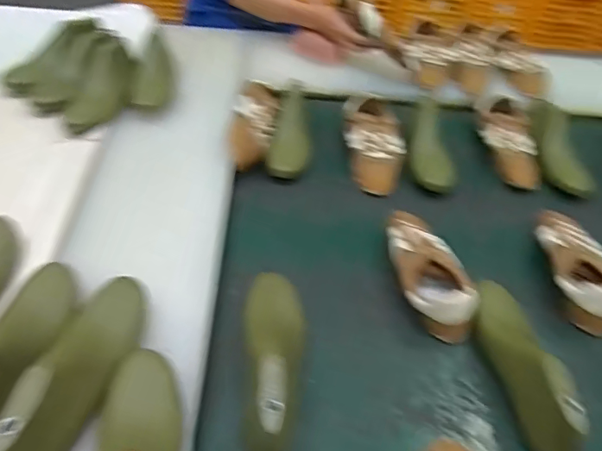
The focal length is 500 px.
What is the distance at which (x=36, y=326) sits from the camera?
1.887 ft

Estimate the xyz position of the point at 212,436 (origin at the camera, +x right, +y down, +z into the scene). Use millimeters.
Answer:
(-108, 255, 606)

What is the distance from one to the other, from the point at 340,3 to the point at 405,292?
29.22 inches

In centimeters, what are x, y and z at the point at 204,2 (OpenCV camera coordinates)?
(-30.1, -69.6, 153.9)

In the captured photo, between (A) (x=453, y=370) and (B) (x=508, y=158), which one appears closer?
(A) (x=453, y=370)

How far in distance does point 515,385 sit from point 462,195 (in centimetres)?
43.4

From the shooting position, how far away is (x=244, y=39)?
124.8 cm

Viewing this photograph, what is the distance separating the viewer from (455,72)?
4.075 ft

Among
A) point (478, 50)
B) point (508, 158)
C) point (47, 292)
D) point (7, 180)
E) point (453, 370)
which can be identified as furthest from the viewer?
point (478, 50)

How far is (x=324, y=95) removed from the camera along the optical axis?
105.7 centimetres

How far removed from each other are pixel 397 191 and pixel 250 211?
0.295 m

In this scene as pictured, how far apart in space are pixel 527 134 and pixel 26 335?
3.196 ft

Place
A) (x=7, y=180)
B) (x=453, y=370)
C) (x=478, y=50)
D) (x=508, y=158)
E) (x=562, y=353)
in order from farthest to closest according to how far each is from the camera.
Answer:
(x=478, y=50) → (x=508, y=158) → (x=7, y=180) → (x=562, y=353) → (x=453, y=370)

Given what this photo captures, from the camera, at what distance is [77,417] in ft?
1.736

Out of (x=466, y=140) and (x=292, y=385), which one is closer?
(x=292, y=385)

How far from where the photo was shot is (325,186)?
0.943m

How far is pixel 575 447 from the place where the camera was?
0.573 m

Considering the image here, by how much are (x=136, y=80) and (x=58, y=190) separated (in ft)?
0.995

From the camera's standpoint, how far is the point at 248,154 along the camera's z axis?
926 millimetres

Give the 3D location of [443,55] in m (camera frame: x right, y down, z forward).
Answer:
(0.340, -0.406, 1.202)

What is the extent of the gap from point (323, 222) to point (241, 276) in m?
0.190

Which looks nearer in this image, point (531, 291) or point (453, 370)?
point (453, 370)

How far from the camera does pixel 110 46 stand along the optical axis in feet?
3.180
